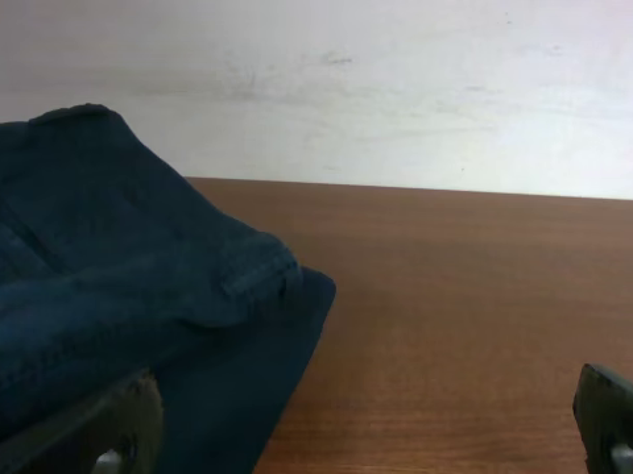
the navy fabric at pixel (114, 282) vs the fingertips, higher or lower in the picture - higher
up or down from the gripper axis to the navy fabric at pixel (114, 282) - down
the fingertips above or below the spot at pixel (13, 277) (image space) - below
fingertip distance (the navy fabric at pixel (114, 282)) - 146 mm
